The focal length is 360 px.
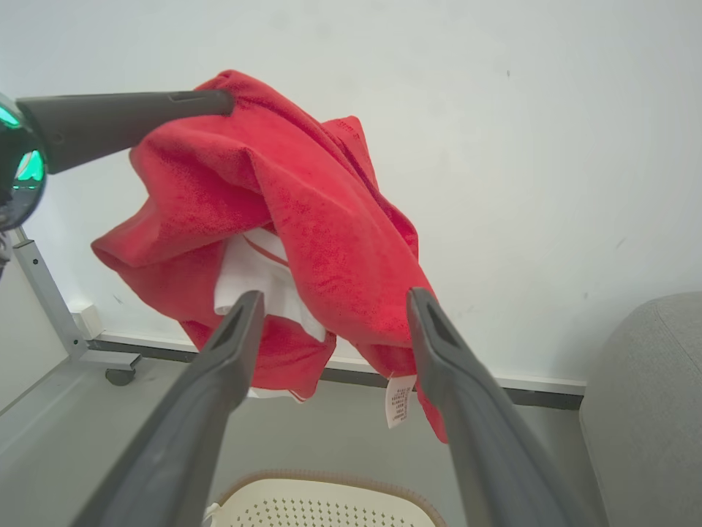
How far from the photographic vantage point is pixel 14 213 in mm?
127

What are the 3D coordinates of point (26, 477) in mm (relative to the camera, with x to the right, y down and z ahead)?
(-658, 432, 661)

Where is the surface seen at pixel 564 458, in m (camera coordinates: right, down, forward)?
(0.374, 0.340, 0.596)

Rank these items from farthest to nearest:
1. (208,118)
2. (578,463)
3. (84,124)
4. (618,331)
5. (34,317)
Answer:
(34,317)
(578,463)
(618,331)
(208,118)
(84,124)

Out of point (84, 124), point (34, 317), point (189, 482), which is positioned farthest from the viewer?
point (34, 317)

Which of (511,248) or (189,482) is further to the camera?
(511,248)

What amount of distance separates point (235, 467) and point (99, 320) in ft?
1.947

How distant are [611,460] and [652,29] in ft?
1.779

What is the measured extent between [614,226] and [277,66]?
58.1 cm

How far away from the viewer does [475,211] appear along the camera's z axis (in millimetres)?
598

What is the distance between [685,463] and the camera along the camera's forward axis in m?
0.302

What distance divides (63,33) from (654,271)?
1102 mm

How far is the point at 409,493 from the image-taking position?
43.4 cm

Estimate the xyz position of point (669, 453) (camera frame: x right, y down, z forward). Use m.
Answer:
(0.309, 0.183, 0.324)

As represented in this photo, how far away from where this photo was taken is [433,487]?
58.2 cm

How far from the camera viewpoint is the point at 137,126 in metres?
0.158

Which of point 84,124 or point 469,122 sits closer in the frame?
point 84,124

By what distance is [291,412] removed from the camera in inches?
29.82

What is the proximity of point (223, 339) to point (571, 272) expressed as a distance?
2.089 ft

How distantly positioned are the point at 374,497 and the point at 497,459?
1.586 ft

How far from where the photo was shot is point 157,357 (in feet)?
3.130

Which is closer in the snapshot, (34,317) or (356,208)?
(356,208)

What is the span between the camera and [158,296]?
174mm
